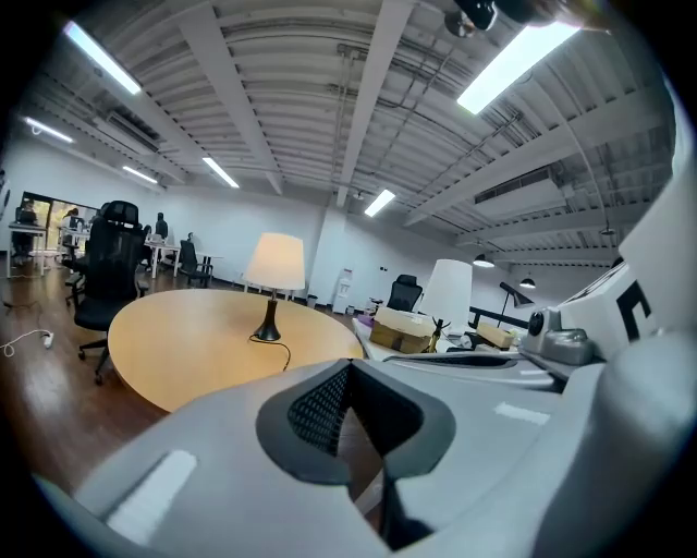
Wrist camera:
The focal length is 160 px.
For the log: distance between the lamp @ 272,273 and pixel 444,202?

343 cm

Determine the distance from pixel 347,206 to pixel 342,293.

226 cm

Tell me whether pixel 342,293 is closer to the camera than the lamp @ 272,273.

no

